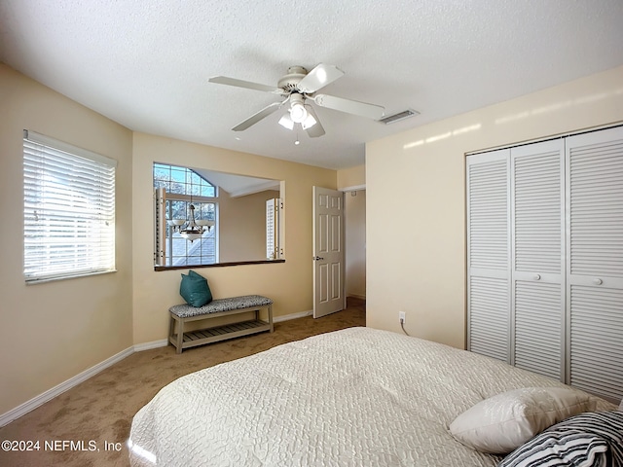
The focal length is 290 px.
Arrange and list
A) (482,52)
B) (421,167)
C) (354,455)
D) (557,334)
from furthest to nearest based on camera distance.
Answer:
1. (421,167)
2. (557,334)
3. (482,52)
4. (354,455)

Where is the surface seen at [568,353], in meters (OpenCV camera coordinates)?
(1.97, 0.92, 2.21)

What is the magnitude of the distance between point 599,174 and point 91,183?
4.20 metres

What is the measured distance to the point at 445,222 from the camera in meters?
2.90

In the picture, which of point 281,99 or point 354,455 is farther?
point 281,99

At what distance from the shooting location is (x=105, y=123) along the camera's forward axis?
2.81 metres

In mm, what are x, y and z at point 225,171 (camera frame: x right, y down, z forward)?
(-1165, -836, 3889)

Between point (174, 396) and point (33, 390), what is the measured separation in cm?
173

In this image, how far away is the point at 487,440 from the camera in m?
0.89

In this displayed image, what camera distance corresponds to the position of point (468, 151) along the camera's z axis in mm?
2736

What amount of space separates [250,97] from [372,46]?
1081 millimetres

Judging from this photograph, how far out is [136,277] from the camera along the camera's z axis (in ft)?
10.6

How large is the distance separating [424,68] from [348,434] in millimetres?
2215

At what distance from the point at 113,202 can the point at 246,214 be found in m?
4.07

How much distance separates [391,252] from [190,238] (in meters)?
3.14

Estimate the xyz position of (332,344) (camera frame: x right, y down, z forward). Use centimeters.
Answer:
(13, 69, 179)

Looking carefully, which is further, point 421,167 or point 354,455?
point 421,167

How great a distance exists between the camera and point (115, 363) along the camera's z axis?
9.45ft

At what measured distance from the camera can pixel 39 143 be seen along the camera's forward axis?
2.17 meters

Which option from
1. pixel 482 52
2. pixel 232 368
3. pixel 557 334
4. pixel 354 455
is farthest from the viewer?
pixel 557 334

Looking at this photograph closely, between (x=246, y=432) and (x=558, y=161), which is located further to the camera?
(x=558, y=161)

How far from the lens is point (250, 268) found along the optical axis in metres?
4.10

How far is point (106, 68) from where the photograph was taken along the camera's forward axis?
1979mm
